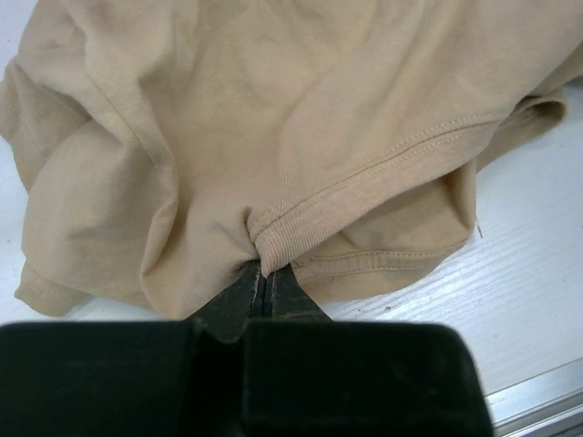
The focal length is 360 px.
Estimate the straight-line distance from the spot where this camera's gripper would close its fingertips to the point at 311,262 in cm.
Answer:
4.1

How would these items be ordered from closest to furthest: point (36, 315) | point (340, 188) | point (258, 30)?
point (340, 188) → point (258, 30) → point (36, 315)

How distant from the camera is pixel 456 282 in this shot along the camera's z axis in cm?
21.7

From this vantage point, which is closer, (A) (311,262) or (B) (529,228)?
(A) (311,262)

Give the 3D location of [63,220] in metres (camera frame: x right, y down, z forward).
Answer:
(-0.114, -0.001, 0.182)

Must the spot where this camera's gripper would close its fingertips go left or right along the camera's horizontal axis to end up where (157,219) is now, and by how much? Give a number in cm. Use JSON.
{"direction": "left", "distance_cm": 6.1}

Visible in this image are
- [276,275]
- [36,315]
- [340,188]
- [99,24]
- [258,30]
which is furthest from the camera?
[36,315]

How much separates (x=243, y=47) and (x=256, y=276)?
0.461 feet

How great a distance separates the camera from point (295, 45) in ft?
0.658

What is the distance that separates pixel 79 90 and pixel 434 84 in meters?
0.158

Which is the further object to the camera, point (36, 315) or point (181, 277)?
point (36, 315)

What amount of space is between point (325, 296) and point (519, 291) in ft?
0.397

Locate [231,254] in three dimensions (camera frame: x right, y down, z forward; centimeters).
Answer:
(-2.2, 1.3, 14.6)

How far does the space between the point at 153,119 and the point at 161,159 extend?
0.019m

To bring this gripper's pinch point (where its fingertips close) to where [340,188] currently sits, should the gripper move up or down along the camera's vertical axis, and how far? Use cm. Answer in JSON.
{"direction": "up", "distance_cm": 3.0}

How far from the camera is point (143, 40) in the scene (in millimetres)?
166

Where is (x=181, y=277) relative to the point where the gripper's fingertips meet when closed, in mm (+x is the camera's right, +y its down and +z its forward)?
(-51, 14, 46)

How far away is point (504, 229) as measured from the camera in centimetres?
21.8

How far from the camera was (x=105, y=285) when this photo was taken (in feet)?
0.680

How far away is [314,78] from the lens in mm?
201

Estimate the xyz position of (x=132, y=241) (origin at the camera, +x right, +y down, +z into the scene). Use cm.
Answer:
(-8.5, 1.1, 19.9)

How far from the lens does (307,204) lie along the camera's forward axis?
0.139 meters

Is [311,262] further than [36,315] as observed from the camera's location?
No

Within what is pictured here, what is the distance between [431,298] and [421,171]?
10.0 cm

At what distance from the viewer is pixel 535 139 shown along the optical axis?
21.5cm

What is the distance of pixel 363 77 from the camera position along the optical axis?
0.535 ft
